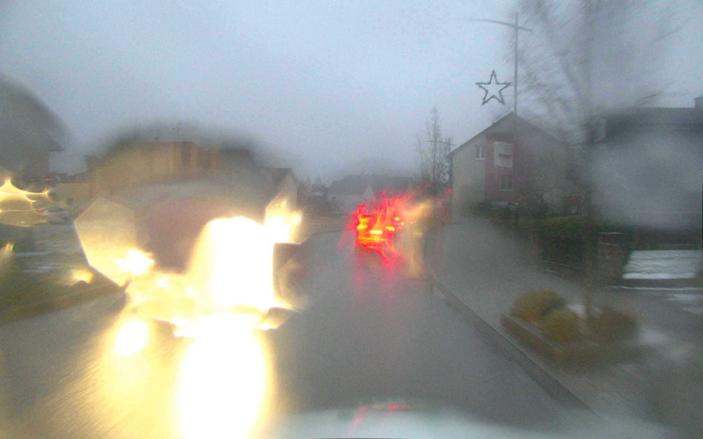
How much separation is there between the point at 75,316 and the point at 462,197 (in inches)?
1898

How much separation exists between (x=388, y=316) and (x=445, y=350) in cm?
224

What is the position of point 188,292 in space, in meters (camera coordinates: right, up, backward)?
(-2.89, -1.24, -10.11)

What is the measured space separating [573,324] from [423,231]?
1097 inches

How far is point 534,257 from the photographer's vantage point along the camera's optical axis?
19.3 metres

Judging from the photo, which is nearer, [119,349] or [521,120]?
[119,349]

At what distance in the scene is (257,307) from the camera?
9489 millimetres

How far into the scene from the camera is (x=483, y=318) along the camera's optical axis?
8.86 meters

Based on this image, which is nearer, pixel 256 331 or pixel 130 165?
pixel 256 331

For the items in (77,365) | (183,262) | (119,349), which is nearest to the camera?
(77,365)

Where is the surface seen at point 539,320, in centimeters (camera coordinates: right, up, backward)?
(242, -133, -787)

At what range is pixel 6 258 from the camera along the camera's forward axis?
1488 cm

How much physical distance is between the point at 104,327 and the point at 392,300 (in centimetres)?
490

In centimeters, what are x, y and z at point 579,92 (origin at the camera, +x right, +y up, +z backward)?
(282, 150, -749)

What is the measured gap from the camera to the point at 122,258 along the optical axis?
15187 mm

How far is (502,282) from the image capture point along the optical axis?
13209mm

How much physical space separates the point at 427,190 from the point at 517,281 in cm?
1276

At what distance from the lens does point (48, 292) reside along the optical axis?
10.4 meters

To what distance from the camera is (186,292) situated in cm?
1016

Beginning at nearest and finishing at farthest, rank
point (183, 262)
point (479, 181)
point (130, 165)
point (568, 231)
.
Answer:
point (183, 262), point (568, 231), point (479, 181), point (130, 165)

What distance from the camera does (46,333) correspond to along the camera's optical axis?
756cm

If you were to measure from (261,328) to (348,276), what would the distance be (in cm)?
712
